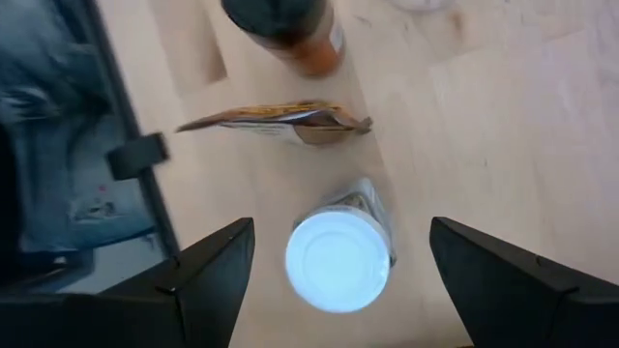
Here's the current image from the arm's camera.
Q: how far are the fingertips from the upright jar seen at column 338, row 260?
That's about 3 centimeters.
